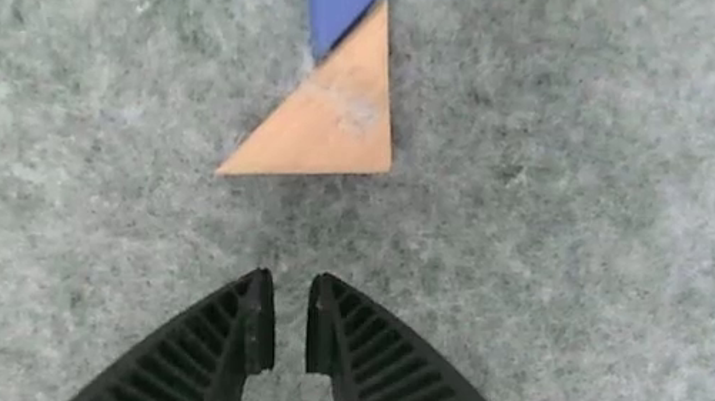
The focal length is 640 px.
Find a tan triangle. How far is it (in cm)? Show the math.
Location: (334, 117)
Edges: (300, 84), (388, 170)
Apparent size = √((388 − 300)² + (170 − 84)²) = 123 px
True size ≈ 2.5 cm
Depth = focal length × true size ÷ apparent size = 640 × 2.5 ÷ 123 = 13.0 cm
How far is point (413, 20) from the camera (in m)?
0.138
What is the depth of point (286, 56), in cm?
13.5
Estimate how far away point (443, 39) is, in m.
0.139
